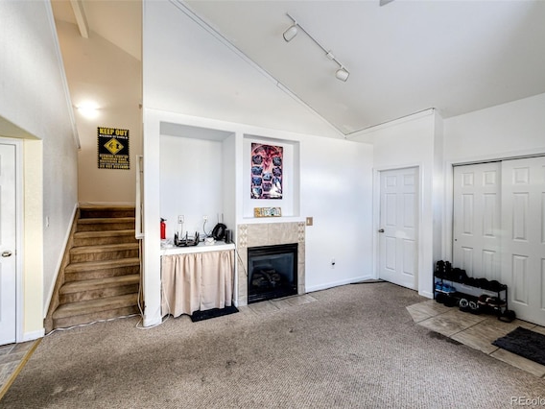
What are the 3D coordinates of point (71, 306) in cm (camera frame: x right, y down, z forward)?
(-247, 125, 302)

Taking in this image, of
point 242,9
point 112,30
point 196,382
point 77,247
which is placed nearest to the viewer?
point 196,382

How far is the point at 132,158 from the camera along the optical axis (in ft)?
19.8

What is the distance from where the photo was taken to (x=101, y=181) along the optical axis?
5.75 meters

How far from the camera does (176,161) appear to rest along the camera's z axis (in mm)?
3632

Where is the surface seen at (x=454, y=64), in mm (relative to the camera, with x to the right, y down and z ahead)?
(2199, -1692, 3118)

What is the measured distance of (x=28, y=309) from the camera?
2571mm

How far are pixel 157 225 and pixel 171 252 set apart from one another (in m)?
0.38

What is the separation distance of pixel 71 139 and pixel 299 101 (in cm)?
411

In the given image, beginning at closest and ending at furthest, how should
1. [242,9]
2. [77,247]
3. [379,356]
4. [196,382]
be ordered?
1. [196,382]
2. [379,356]
3. [242,9]
4. [77,247]

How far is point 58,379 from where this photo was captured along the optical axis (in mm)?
2027

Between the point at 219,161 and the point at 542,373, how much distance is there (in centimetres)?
422

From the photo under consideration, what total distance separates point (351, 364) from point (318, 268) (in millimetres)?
2025

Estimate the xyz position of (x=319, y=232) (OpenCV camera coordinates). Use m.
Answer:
(0.79, 0.48, 4.33)

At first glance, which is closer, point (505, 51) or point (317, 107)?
point (505, 51)

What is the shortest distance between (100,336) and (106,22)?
5.78 metres

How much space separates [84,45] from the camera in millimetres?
5433

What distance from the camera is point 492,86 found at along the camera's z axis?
128 inches

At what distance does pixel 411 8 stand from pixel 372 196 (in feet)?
9.85

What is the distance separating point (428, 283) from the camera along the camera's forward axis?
3.97 m

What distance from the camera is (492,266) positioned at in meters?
3.65

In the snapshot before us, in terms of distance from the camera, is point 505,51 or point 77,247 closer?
point 505,51
